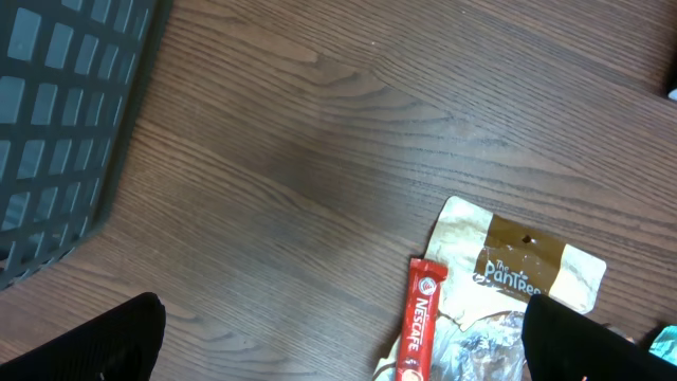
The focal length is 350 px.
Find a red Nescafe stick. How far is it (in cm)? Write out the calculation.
Pixel: (428, 271)
Opposite edges: (404, 319), (434, 323)
Size in the image = √((434 − 404)² + (323 − 319)²) = 30 px
Actual size ≈ 2.7 cm
Distance from the camera = focal length × actual size / size in the image = 350 × 2.7 / 30 = 31.5 cm
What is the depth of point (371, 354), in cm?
34.1
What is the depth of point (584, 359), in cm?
6.7
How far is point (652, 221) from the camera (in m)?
0.306
